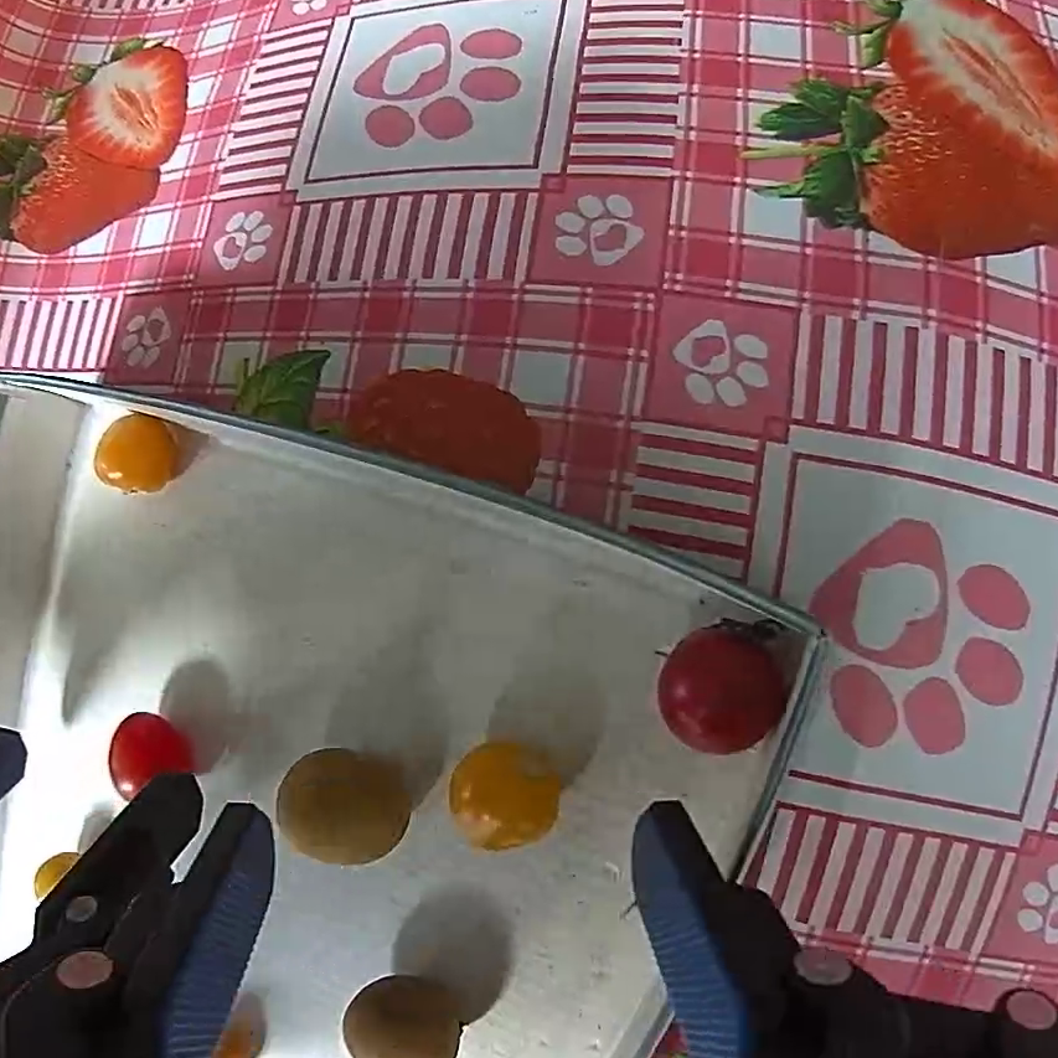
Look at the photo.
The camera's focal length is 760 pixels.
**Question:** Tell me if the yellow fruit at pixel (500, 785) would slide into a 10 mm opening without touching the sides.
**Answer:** no

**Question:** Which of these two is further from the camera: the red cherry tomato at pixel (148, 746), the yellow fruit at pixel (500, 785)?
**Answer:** That's the red cherry tomato.

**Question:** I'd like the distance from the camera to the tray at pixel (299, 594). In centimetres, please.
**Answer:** The depth is 17.5 cm.

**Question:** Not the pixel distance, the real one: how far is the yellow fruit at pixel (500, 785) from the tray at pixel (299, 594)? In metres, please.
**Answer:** Around 0.067 m, point to point.

